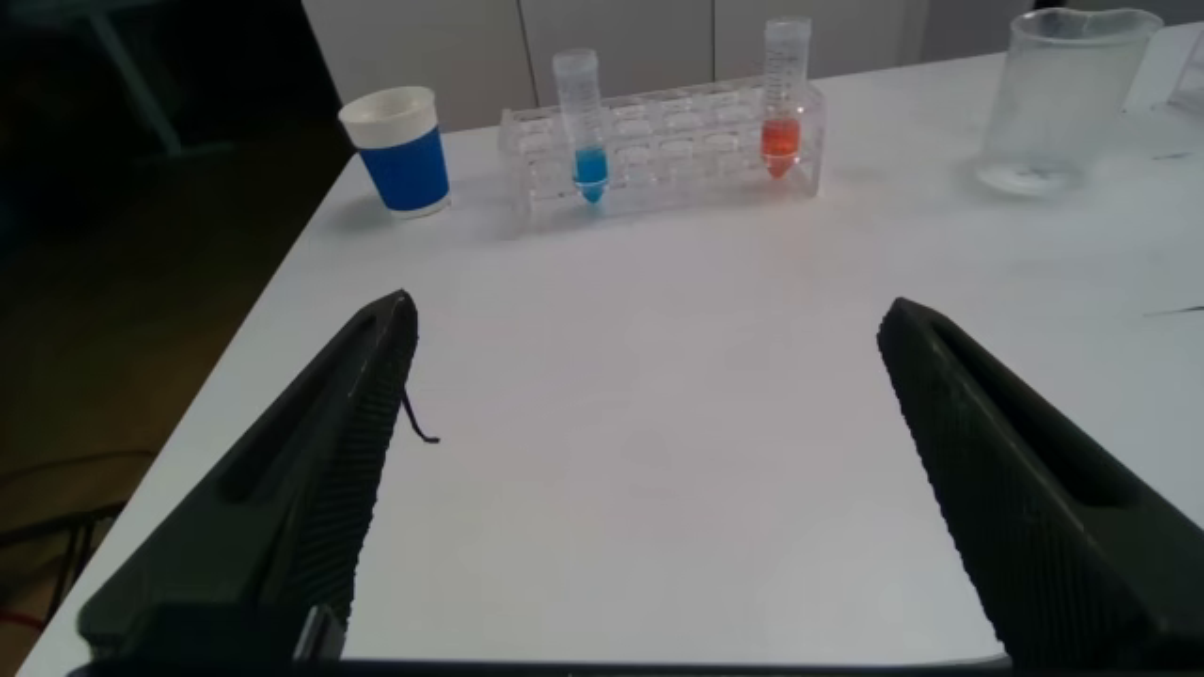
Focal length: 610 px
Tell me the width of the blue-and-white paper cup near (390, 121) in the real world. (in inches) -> ~2.5 inches
